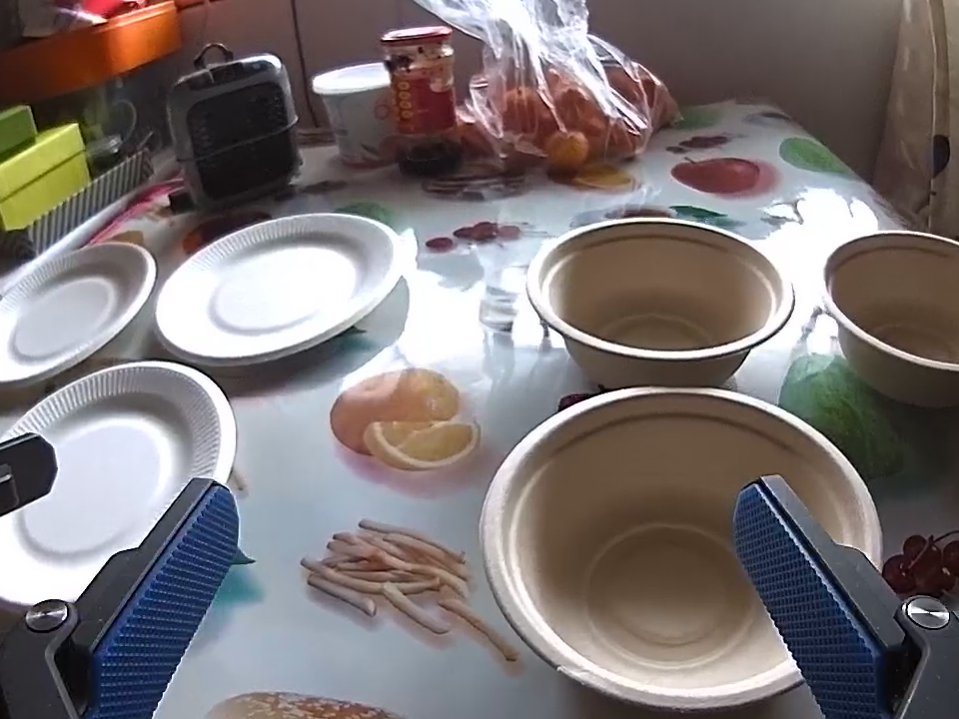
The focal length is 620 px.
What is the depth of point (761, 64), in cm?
69.8
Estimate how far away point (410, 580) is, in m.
0.22
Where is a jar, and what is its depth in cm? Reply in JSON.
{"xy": [415, 54], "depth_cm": 50.6}
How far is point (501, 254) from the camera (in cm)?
42.5
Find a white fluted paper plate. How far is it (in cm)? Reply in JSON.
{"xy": [82, 298], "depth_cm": 41.8}
